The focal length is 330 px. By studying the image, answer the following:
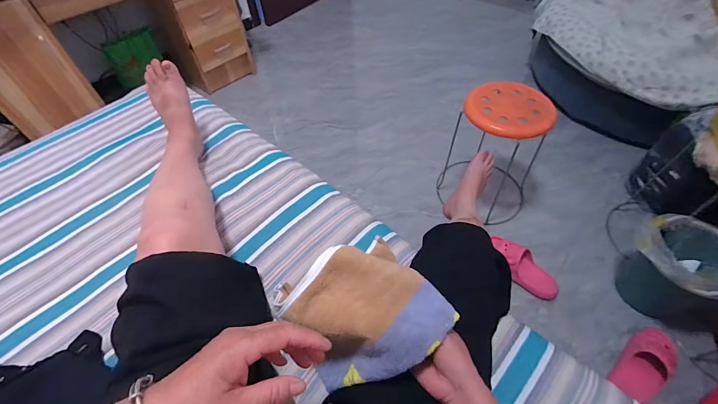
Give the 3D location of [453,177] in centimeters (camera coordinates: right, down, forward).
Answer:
(40.8, -10.8, 143.2)

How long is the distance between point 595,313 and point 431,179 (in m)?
0.777

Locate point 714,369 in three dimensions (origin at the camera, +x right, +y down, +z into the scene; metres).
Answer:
(1.229, 0.578, 1.146)

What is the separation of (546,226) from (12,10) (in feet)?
7.038

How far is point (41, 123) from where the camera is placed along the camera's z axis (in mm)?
1347

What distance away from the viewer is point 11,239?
0.677m

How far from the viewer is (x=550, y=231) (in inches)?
52.46

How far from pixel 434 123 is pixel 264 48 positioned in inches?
60.63

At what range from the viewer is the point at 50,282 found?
631 millimetres

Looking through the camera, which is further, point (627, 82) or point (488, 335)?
point (627, 82)

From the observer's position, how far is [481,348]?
1.657ft

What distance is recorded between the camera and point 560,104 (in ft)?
6.848

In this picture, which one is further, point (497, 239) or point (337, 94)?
point (337, 94)

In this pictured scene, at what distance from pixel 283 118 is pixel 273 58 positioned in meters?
0.877

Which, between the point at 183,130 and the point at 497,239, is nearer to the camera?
the point at 183,130

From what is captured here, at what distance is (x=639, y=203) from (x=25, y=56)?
255.2 cm

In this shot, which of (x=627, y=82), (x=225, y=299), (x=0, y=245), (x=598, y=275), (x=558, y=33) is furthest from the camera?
(x=558, y=33)

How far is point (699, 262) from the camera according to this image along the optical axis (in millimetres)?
1122

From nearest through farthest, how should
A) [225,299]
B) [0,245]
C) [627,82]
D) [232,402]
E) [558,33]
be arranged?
1. [232,402]
2. [225,299]
3. [0,245]
4. [627,82]
5. [558,33]

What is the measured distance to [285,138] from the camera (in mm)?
1623

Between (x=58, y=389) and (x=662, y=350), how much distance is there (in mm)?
1479

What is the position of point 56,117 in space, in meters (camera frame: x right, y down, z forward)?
(-1.247, -0.349, 1.364)

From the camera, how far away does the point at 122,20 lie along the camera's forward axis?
1.854 metres
